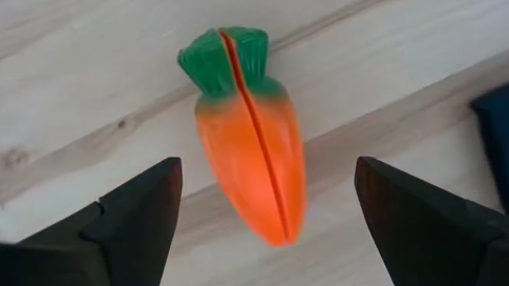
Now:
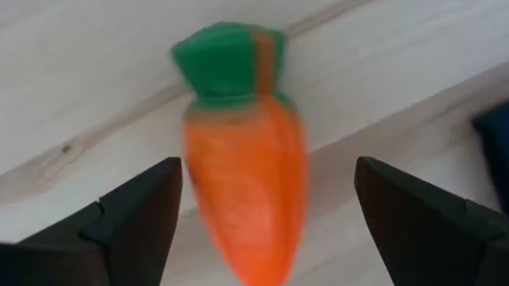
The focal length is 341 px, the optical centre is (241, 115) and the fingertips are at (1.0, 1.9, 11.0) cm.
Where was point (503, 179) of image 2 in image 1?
[497, 156]
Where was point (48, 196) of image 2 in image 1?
[104, 165]
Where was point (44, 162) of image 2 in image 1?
[101, 136]
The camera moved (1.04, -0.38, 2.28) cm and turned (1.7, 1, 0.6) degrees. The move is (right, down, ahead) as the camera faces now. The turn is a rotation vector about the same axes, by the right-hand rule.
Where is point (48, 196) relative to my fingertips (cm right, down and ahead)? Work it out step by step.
In image 1: (104, 165)
Lens distortion: small
Without the rotation = (104, 165) rotated by (-1.7, -1, -0.6) degrees = (97, 177)
Disparity in x = 97 - 48 = 49 px
Pixels from centre = 97 - 241 = -144 px
Depth = (focal length × move right - pixels from centre × move ahead) / disparity = (341 × 1.04 - (-144) × 2.28) / 49 = (354.64 - (-328.32)) / 49 = 682.96 / 49 = 13.9 cm
Right of the camera = (x - centre x) × depth / focal length = (48 - 241) × 13.9 / 341 = -7.9 cm
Down from the camera = (y - centre y) × depth / focal length = (196 - 115) × 13.9 / 341 = 3.3 cm
Offset = (right, down, depth) - fingertips = (-7.9, 3.3, 13.9) - (1.0, 1.9, 11.0) = (-8.9, 1.4, 2.9) cm
Between the fingers? no
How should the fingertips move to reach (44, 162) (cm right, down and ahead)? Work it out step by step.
In image 1: (101, 136)
Lens distortion: small
Without the rotation = (101, 136) rotated by (-1.7, -1, -0.6) degrees = (94, 148)
Disparity in x = 94 - 44 = 50 px
Pixels from centre = 94 - 241 = -147 px
Depth = (focal length × move right - pixels from centre × move ahead) / disparity = (341 × 1.04 - (-147) × 2.28) / 50 = (354.64 - (-335.16)) / 50 = 689.8 / 50 = 13.8 cm
Right of the camera = (x - centre x) × depth / focal length = (44 - 241) × 13.8 / 341 = -8.0 cm
Down from the camera = (y - centre y) × depth / focal length = (162 - 115) × 13.8 / 341 = 1.9 cm
Offset = (right, down, depth) - fingertips = (-8.0, 1.9, 13.8) - (1.0, 1.9, 11.0) = (-9.0, 0.0, 2.8) cm
Between the fingers? no
